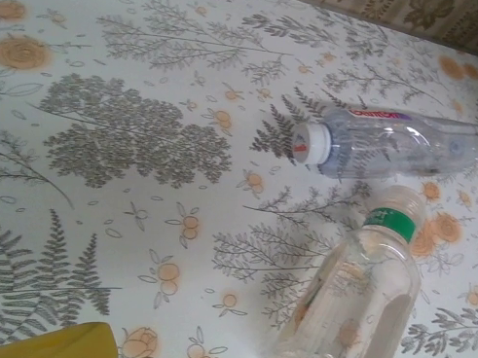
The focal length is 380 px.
Would a gripper starting at the right edge of the image have less or more risk of hitting the white cap at (x=311, y=141) than one at the left edge? -> More.
If a crop mistakenly cut the white cap at (x=311, y=141) out of the photo, which half was removed, right or left? -> Right.
